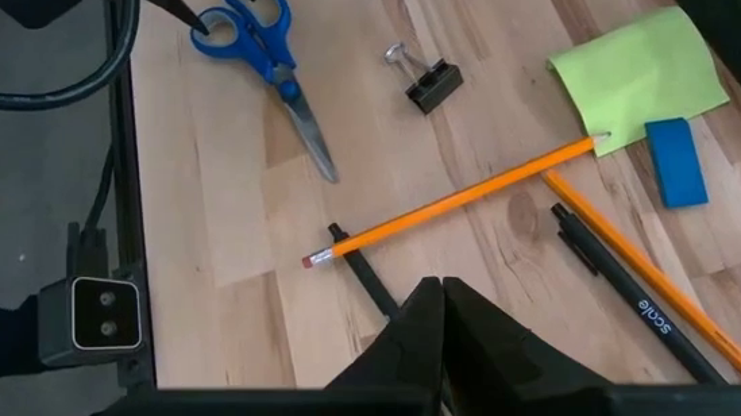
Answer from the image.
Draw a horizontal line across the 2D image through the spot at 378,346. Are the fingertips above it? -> Yes.
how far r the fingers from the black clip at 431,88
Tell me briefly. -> Around 19.0 cm, I'd say.
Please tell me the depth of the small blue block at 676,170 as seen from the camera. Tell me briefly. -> Roughly 22.8 cm from the viewpoint.
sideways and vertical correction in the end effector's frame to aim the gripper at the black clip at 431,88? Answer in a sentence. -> The alignment correction needed for the black clip at 431,88 in the gripper's own frame is 0.5 cm right and 3.6 cm up.
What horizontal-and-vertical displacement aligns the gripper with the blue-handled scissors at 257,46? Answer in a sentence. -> The move is 11.9 cm left and 6.2 cm up.
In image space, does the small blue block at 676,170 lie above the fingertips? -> Yes.
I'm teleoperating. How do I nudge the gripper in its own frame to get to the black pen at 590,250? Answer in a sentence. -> The hand-frame displacement from the fingertips to the black pen at 590,250 is 8.6 cm right, 4.0 cm down and 11.2 cm forward.
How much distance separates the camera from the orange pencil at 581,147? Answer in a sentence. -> It's roughly 24.1 cm from the lens.
